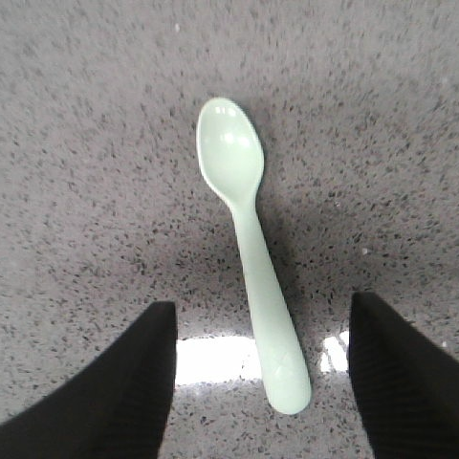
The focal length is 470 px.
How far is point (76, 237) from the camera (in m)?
0.24
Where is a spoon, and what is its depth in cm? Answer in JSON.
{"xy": [254, 263], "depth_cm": 22.6}
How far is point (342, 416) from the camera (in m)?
0.21
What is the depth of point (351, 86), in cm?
24.2
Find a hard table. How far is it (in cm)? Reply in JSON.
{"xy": [444, 142], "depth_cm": 23.5}
